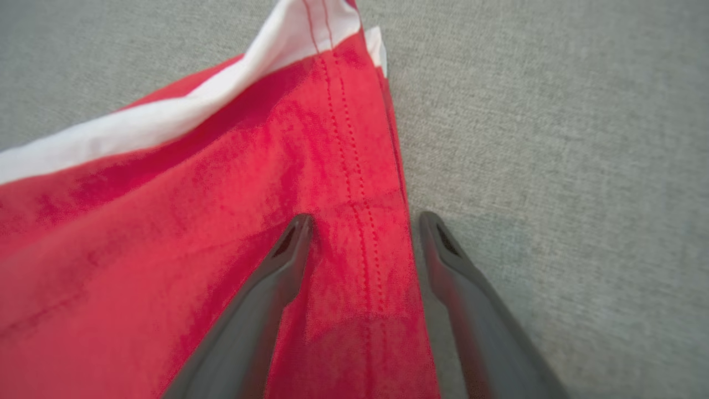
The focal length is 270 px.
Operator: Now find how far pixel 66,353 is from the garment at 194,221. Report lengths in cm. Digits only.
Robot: 7.4
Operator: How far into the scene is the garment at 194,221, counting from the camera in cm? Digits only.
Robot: 10.6
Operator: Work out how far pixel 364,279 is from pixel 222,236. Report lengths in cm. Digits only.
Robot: 5.6
